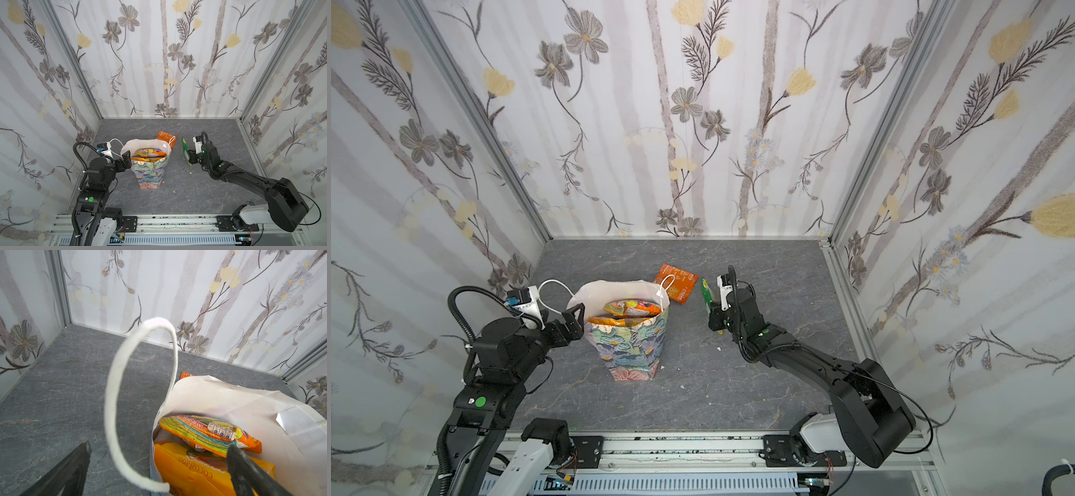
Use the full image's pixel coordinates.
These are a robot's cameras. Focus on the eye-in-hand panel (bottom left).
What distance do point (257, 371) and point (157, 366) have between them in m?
0.59

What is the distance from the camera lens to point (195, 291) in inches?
20.93

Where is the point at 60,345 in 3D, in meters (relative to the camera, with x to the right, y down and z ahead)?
(-0.356, -0.090, 0.459)

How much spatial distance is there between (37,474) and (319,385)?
3.688 ft

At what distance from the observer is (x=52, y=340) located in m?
0.51

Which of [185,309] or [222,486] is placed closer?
[222,486]

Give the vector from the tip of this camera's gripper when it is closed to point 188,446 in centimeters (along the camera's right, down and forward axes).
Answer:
(4.4, 5.9, 12.9)

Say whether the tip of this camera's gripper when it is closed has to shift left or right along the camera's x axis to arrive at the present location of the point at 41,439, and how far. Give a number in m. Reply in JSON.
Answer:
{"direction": "left", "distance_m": 0.260}

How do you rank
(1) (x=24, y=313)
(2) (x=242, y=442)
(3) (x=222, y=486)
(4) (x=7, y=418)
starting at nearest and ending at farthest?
1. (3) (x=222, y=486)
2. (2) (x=242, y=442)
3. (4) (x=7, y=418)
4. (1) (x=24, y=313)

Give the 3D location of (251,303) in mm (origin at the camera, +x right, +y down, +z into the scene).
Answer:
(363, -268, 575)

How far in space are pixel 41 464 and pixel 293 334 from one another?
1024 mm

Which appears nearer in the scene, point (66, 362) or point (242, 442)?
point (242, 442)

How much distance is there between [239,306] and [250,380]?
0.33m

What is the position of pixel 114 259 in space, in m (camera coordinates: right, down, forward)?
(-0.164, -0.355, 0.446)

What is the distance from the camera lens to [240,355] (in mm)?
747

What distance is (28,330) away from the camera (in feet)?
1.29

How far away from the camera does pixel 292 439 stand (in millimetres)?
217

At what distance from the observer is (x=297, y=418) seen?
0.21 meters

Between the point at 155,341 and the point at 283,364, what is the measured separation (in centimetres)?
73.7

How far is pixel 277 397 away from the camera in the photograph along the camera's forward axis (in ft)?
0.68

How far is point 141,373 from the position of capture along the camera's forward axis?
49.4cm

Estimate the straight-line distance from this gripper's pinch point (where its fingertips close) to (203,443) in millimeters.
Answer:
132

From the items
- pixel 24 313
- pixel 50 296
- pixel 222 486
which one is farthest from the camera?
pixel 50 296

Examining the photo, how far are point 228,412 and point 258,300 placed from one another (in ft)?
1.77

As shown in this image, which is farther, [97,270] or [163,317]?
[163,317]

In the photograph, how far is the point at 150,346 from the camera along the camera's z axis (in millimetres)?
612

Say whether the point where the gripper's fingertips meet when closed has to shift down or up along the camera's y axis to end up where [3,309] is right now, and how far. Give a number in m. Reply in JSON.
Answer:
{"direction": "up", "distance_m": 0.192}
